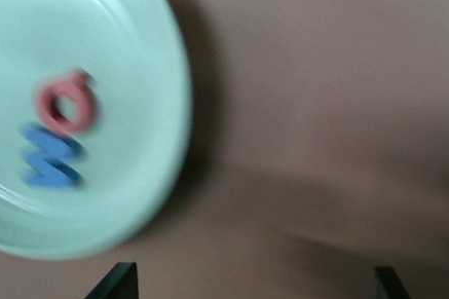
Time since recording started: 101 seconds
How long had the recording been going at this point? It had been going for 101 seconds.
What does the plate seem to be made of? It looks like a smooth, hard material, probably plastic.
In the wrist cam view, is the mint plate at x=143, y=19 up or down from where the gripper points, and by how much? Up 118 mm.
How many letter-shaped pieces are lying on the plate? There are two.
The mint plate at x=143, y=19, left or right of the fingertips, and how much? Left 61 mm.
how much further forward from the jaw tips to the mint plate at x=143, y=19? About 53 mm.
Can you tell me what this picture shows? A blurry view of a mint-green plate holding a pink and a blue letter-shaped piece, set on a brownish surface with the dark tips of a gripper at the bottom edge.
